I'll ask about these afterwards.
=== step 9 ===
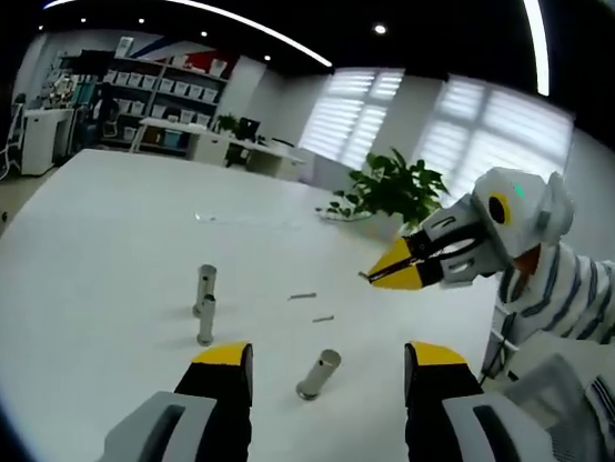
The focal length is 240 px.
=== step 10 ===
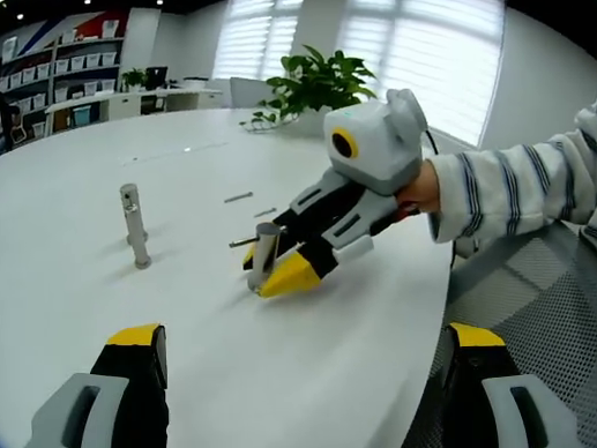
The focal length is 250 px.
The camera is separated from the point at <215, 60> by 335.7 centimetres.
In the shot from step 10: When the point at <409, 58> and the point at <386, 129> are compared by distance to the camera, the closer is the point at <386, 129>.
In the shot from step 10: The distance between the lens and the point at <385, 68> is 202.3 centimetres.
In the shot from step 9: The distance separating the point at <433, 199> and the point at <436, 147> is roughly 201.9 centimetres.
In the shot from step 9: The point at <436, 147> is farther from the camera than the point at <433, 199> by 152.0 centimetres.
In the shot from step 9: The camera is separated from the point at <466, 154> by 203.9 centimetres.
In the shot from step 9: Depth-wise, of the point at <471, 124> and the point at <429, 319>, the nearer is the point at <429, 319>.
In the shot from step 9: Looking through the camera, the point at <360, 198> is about 88.2 centimetres away.
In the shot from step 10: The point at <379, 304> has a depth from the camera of 23.0 centimetres.
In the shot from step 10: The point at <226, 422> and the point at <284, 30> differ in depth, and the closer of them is the point at <226, 422>.
